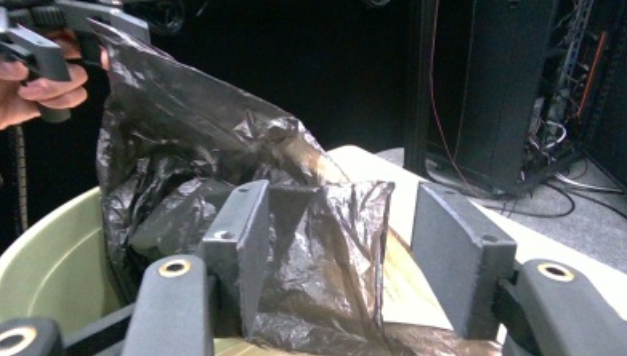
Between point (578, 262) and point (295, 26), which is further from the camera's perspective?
point (295, 26)

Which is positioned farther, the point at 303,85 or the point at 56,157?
the point at 303,85

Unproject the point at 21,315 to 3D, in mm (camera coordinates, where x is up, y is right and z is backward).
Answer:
(-84, -178, -206)

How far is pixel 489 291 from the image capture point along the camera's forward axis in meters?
0.072

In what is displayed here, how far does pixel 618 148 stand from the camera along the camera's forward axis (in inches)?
64.90

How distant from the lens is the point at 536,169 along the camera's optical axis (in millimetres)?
1644

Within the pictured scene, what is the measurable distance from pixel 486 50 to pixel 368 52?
467 mm

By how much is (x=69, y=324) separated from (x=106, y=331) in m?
0.241

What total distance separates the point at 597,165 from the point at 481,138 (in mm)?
721

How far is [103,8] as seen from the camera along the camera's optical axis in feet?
0.887

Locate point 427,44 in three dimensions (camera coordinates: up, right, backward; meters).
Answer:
(0.558, 0.474, -1.461)

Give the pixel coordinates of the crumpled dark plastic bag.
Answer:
(324,267)

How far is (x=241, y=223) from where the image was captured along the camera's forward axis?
7.8cm

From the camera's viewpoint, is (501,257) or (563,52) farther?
(563,52)

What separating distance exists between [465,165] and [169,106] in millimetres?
1622

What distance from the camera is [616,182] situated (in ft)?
5.421

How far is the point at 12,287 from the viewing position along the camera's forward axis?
0.676 ft

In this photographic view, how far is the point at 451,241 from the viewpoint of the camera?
8.2cm
